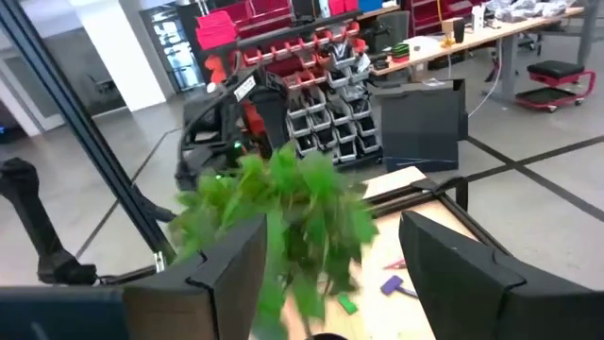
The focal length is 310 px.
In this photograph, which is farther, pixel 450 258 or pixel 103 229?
pixel 103 229

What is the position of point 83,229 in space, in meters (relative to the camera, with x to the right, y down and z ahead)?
(-2.149, 0.560, 2.959)

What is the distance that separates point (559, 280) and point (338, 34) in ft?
7.559

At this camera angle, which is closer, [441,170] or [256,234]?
[256,234]

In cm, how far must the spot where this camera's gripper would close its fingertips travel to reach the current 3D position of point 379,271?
61.7

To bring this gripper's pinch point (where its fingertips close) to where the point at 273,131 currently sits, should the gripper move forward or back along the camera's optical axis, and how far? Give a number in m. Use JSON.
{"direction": "forward", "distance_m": 0.597}

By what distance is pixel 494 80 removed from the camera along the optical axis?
3484 millimetres

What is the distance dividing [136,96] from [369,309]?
6.337 meters

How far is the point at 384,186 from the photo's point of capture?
91.2cm

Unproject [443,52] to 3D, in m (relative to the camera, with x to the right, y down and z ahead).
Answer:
(1.075, -0.916, 2.333)

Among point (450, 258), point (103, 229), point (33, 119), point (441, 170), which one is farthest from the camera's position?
point (33, 119)

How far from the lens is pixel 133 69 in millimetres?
5533

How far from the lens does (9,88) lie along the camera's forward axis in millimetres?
5172

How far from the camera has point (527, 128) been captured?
251.7cm

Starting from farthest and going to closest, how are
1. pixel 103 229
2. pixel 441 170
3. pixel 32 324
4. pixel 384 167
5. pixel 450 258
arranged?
pixel 103 229 → pixel 384 167 → pixel 441 170 → pixel 450 258 → pixel 32 324

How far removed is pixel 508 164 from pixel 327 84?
4.706 feet

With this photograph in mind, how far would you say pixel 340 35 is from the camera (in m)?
2.133

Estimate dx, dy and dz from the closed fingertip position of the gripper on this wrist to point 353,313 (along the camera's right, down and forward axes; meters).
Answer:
(0.088, 0.260, 0.490)

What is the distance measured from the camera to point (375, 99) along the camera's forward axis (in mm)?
2279

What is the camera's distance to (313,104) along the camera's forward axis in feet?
7.634

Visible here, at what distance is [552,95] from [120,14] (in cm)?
617.4

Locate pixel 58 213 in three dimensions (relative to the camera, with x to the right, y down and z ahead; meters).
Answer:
(-2.747, 0.472, 3.386)

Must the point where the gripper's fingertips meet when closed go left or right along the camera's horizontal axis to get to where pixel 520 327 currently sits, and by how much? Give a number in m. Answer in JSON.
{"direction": "right", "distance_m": 0.029}

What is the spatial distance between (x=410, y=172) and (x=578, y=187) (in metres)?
1.617

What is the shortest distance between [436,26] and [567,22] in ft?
5.160

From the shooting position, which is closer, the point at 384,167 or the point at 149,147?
the point at 384,167

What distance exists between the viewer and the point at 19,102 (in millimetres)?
5275
